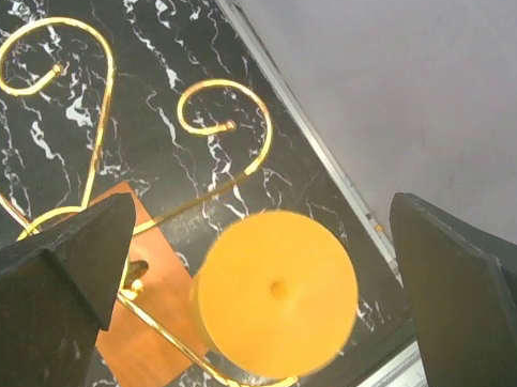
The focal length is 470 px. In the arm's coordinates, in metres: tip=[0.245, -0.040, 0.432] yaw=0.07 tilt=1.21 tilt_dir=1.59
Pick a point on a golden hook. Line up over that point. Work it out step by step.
Golden hook: at (233, 183)
Spot straight below the gripper: (240, 234)
Error right in the picture ≈ 0.020 m
Error up in the picture ≈ 0.105 m
Picture right, in the arm's axes = (cos(yaw), sin(yaw)) = (cos(0.07), sin(0.07)) = (0.998, 0.070)
Picture up, in the arm's axes = (-sin(yaw), cos(yaw)) = (-0.070, 0.998)
Move = error right · picture right + error up · picture up = 0.020 · (0.998, 0.070) + 0.105 · (-0.070, 0.998) = (0.013, 0.106) m
Goal = tip + move = (0.245, -0.040) + (0.013, 0.106) = (0.258, 0.066) m
Length of the move = √(0.013² + 0.106²) = 0.107 m
Lined up to begin with (within 0.02 m)? 0.107 ≥ 0.02, so no
